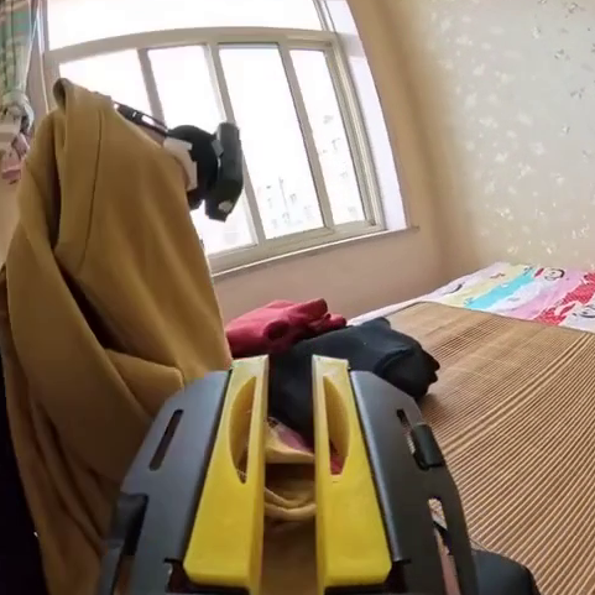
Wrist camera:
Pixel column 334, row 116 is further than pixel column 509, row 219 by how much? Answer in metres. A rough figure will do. 0.4
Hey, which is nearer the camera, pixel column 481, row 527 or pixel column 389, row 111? pixel column 481, row 527
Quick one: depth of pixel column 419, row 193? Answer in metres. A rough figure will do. 2.0
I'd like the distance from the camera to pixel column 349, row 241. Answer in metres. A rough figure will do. 1.8
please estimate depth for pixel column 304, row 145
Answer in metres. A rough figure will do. 1.9
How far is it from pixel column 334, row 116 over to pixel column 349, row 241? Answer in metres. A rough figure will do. 0.9
